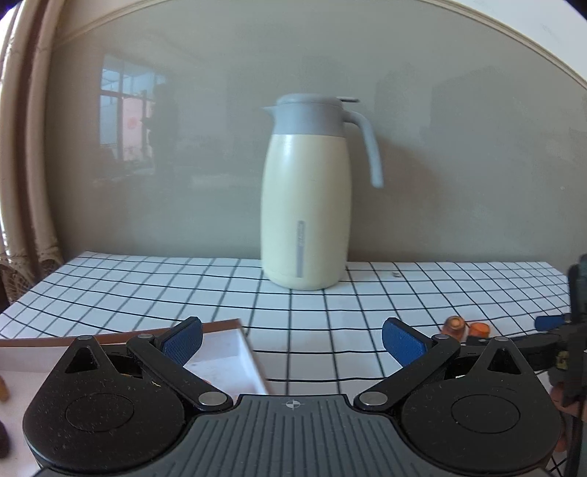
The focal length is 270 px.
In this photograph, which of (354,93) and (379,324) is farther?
(354,93)

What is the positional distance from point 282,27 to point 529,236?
2.352 ft

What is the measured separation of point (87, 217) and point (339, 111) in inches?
22.30

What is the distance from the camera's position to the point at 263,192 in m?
0.385

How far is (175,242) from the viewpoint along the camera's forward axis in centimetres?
51.3

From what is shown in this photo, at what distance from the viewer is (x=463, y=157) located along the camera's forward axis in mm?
443

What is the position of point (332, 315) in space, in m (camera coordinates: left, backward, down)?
(-0.050, -0.345, 0.079)

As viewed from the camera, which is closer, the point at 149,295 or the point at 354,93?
the point at 149,295

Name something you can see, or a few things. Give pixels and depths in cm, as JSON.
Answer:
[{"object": "cream jug", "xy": [306, 209], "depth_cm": 35.3}, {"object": "white tray", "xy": [227, 352], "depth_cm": 25.9}]

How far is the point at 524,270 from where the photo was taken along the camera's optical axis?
18.07 inches

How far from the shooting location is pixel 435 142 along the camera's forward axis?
437mm

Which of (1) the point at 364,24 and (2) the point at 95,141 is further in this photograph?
(2) the point at 95,141

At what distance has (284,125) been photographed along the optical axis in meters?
0.338

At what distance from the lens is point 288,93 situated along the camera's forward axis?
0.416m

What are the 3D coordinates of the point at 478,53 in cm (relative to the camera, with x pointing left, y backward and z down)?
(-38.4, -35.6, -41.6)

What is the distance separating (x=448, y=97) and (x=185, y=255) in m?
0.608

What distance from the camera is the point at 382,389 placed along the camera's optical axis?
0.064 m

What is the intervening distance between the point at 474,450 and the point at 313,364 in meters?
0.239
